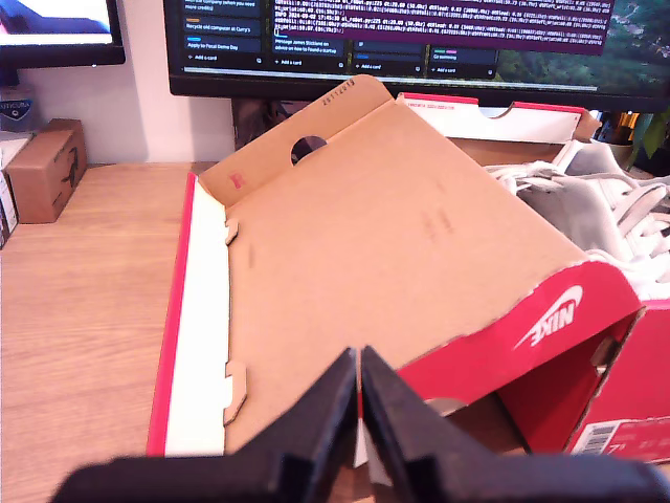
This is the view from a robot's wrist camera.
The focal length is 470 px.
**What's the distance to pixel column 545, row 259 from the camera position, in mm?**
~216 millimetres

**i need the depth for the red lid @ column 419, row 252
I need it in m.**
~0.266 metres

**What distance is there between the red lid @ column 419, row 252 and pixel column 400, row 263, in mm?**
~12 millimetres

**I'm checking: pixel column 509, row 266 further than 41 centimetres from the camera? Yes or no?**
no

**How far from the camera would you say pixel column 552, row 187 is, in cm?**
~34.5 centimetres

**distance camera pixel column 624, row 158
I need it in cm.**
~67.4 centimetres

